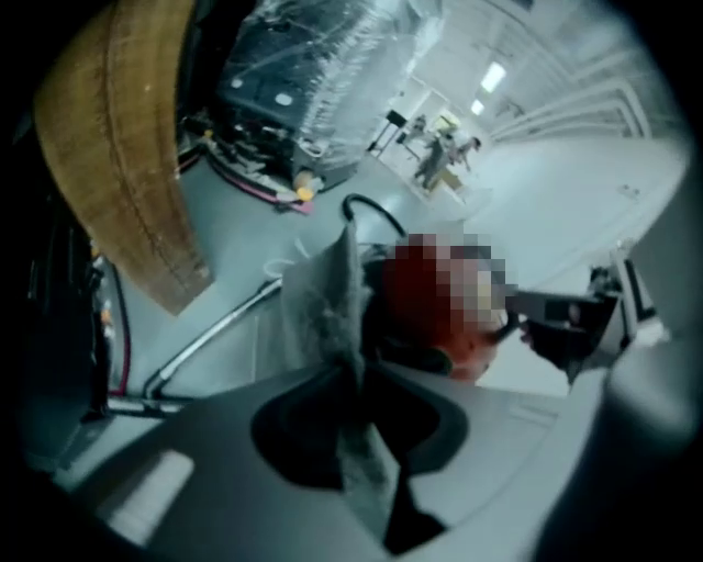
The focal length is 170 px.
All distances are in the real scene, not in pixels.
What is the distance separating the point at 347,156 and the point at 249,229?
0.574 m

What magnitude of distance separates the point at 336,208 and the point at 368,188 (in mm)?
456

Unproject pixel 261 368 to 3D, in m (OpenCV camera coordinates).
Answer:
(-0.233, 0.230, 0.374)

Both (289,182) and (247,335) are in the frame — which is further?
(289,182)

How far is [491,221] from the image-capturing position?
5.176ft

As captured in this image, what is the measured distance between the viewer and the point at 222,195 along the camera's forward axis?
20.82 inches

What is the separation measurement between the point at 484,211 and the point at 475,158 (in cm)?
295.7

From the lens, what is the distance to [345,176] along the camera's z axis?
888mm

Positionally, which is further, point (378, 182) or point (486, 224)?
point (486, 224)

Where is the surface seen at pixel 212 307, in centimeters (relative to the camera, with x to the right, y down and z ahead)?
(-38.0, 7.4, 37.4)

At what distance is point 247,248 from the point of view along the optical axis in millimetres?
499

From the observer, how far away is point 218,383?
0.999 feet

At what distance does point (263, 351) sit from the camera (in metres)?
0.394

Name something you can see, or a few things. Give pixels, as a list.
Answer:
- ceiling lights (491, 78)
- dust bag (343, 319)

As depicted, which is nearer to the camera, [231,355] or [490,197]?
[231,355]

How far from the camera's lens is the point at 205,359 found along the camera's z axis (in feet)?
1.024

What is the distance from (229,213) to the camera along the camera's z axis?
51.6 centimetres

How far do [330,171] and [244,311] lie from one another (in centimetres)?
68.3
